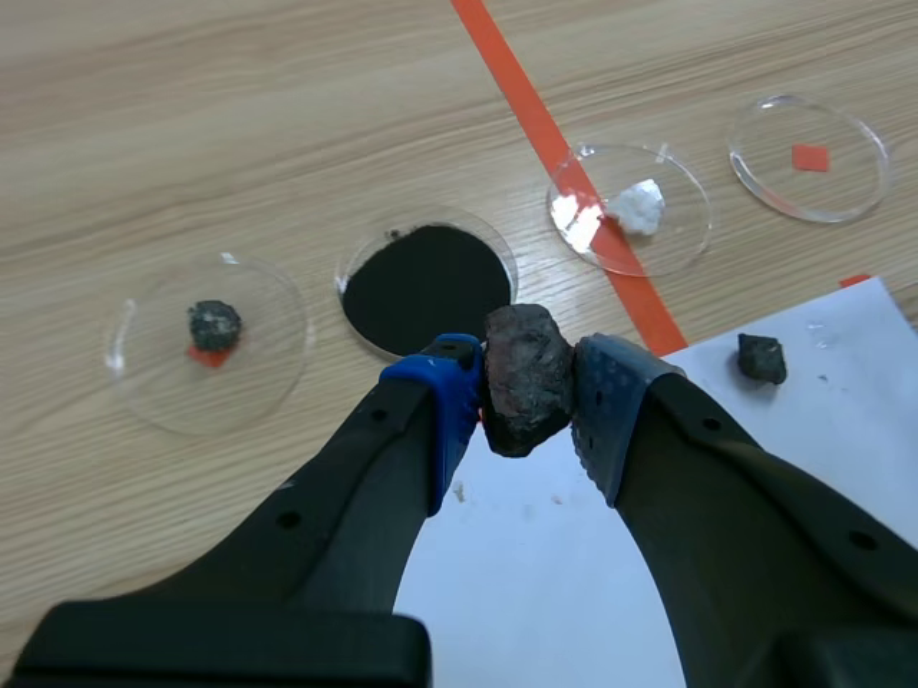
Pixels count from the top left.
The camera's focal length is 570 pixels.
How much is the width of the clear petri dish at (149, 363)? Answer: Approximately 3.7 in.
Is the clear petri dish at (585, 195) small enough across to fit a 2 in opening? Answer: No.
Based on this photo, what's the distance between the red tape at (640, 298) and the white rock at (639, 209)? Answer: Approximately 1.9 in.
